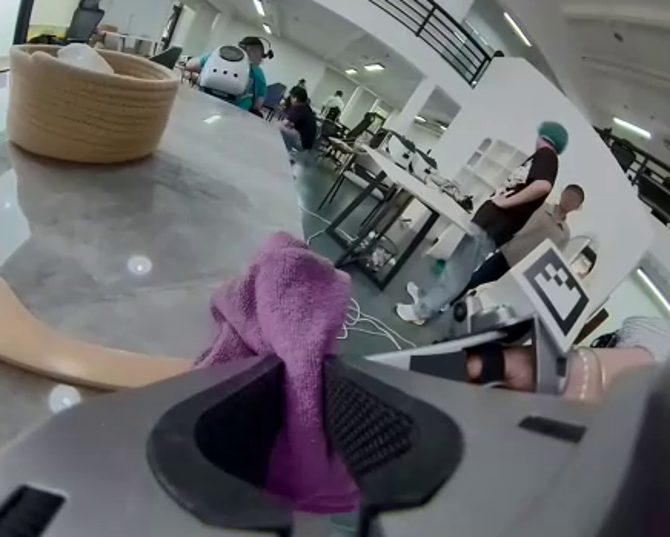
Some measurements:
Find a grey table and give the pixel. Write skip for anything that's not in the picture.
114,233
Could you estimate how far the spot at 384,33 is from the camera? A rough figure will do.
2.9 metres
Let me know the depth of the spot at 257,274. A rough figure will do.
0.1 metres
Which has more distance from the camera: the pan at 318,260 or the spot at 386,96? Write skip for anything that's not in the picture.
skip
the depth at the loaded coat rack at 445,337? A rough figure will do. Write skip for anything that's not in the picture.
skip
